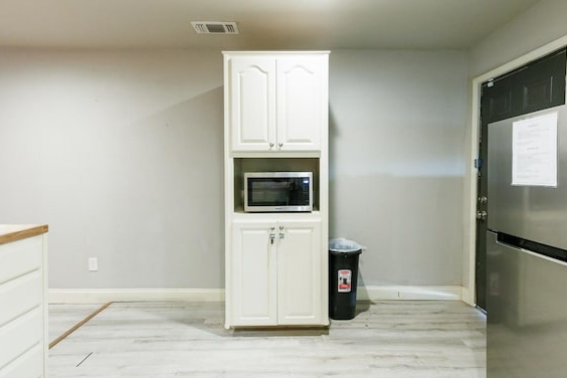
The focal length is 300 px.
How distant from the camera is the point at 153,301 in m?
3.04

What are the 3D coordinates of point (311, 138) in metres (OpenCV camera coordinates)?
(0.22, -0.40, 2.33)

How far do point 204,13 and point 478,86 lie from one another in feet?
8.07

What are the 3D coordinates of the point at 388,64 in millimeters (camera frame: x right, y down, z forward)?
(1030, -1216, 2891)

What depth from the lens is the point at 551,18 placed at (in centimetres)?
192

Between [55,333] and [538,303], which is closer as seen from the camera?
[538,303]

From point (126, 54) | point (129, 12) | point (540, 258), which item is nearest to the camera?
point (540, 258)

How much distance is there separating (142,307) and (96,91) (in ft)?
6.93

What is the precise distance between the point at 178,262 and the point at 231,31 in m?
2.20

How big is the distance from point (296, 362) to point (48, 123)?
311 centimetres

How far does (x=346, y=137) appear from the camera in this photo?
2947mm

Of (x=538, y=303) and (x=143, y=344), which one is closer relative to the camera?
(x=538, y=303)

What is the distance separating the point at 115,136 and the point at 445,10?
3.06m

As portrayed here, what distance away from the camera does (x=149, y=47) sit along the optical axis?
9.52 ft

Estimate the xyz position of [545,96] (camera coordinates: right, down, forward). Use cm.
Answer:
(179, -63, 199)

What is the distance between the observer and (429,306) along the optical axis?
2.88 meters

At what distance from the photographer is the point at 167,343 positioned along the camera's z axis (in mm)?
2320

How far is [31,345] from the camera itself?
1.67 metres

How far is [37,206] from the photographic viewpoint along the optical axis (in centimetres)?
302

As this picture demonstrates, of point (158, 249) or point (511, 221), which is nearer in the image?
point (511, 221)

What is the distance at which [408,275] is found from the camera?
3.00 metres

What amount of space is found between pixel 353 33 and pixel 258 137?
4.10ft

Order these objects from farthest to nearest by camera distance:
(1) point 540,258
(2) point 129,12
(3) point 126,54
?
(3) point 126,54 > (2) point 129,12 > (1) point 540,258
